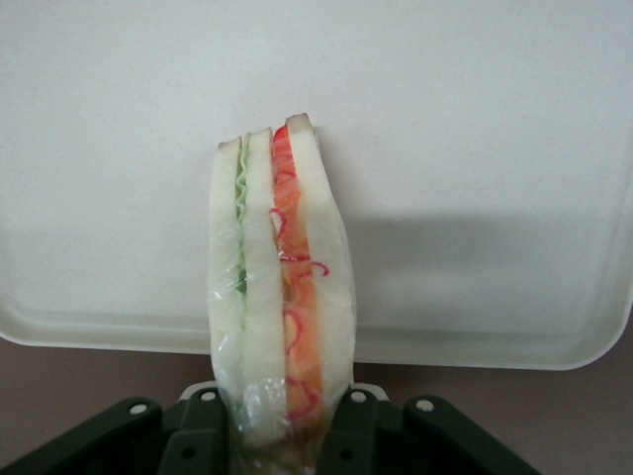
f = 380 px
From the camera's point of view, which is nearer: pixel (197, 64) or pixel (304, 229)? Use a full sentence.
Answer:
Of pixel (197, 64) and pixel (304, 229), the one in front from the camera's view is pixel (304, 229).
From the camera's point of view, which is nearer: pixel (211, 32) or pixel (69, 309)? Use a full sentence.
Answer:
Of pixel (211, 32) and pixel (69, 309), the one in front from the camera's view is pixel (211, 32).
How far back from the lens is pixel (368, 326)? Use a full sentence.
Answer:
Pixel (368, 326) is at a depth of 9.0 in.
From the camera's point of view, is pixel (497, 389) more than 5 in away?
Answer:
Yes.
